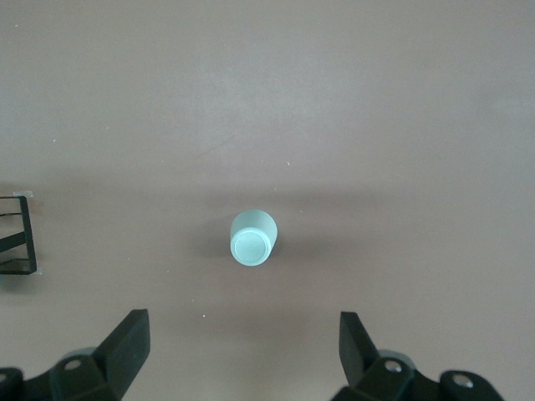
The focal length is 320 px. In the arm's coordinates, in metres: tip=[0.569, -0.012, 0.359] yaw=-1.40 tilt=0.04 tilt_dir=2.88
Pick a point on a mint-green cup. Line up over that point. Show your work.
Mint-green cup: pixel (253, 229)
Going straight down, the gripper lands at: (264, 204)
Offset right in the picture ≈ -0.013 m
Offset up in the picture ≈ -0.021 m
Picture right, in the arm's axes = (cos(yaw), sin(yaw)) = (cos(-1.40), sin(-1.40)) = (0.170, -0.985)
Picture up, in the arm's axes = (-sin(yaw), cos(yaw)) = (0.985, 0.170)
Move = offset right * picture right + offset up * picture up = -0.013 * (0.170, -0.985) + (-0.021) * (0.985, 0.170) = (-0.023, 0.009) m
Target = tip + move = (0.569, -0.012) + (-0.023, 0.009) = (0.546, -0.003) m
Length of the move = sqrt((-0.023)^2 + 0.009^2) = 0.025 m
Lined up before the move (within 0.02 m)? 0.025 >= 0.02, so no
